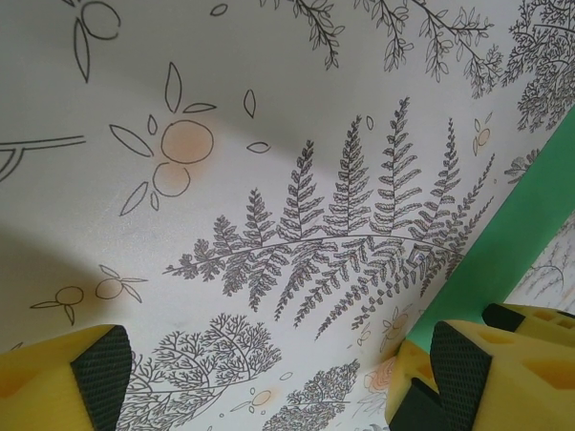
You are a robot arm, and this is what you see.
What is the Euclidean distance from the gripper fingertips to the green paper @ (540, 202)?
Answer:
Approx. 198 millimetres
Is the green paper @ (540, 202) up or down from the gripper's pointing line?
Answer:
Down
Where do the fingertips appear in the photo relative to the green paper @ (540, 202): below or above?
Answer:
Below
